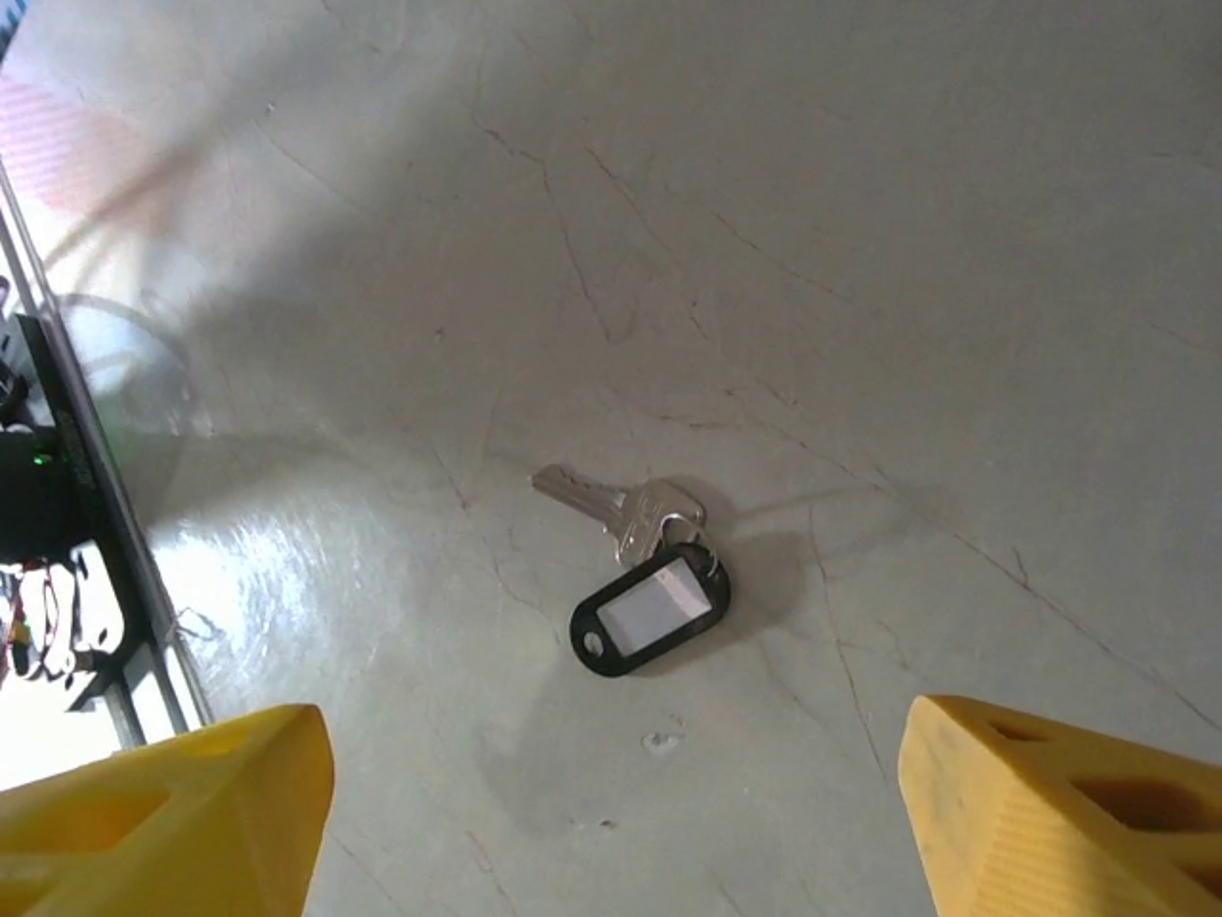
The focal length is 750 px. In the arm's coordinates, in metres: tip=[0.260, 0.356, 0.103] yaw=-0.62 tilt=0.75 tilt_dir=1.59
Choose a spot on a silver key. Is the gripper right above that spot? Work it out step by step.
Silver key: pixel (634, 514)
Going straight down, the gripper lands at: (805, 654)
Offset right in the image: about -0.042 m
Offset up in the image: about 0.034 m
Image right, in the arm's axes = (cos(yaw), sin(yaw)) = (cos(-0.62), sin(-0.62)) = (0.814, -0.581)
Image up, in the arm's axes = (-sin(yaw), cos(yaw)) = (0.581, 0.814)
Move = offset right * image right + offset up * image up = -0.042 * (0.814, -0.581) + 0.034 * (0.581, 0.814) = (-0.014, 0.052) m
New position = tip + move = (0.260, 0.356) + (-0.014, 0.052) = (0.246, 0.408) m
Length of the move = sqrt((-0.014)^2 + 0.052^2) = 0.054 m
Lined up (within 0.02 m)? 0.054 >= 0.02, so no
